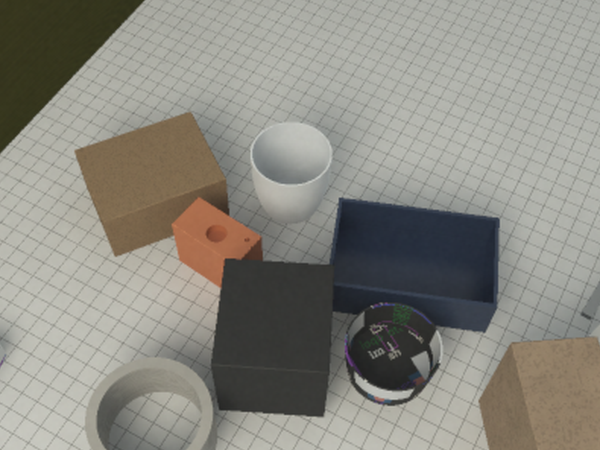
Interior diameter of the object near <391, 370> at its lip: 7.2cm
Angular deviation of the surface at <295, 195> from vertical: 2°
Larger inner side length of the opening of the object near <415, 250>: 12.9cm
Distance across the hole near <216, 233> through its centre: 1.7cm
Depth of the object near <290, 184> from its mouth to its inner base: 6.6cm
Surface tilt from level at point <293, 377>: 89°
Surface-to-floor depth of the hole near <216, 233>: 0.9cm
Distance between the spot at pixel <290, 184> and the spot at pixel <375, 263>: 11.3cm
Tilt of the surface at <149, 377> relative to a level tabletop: 90°
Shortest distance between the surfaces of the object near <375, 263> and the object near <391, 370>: 0.6cm
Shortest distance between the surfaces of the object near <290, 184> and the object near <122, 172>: 2.3cm
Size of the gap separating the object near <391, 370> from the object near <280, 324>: 1.2cm
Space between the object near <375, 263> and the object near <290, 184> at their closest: 1.6cm
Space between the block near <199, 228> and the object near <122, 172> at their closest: 0.9cm
